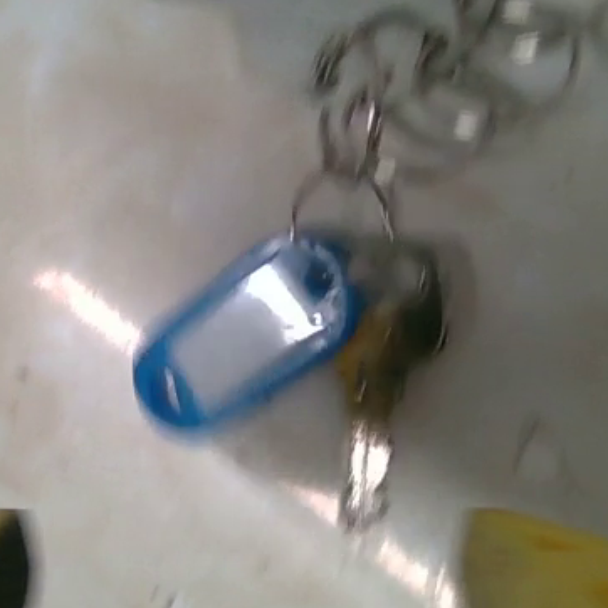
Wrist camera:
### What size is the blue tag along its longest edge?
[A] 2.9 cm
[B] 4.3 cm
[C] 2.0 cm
B

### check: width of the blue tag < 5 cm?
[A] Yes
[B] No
A

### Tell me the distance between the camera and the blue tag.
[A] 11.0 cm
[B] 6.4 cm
A

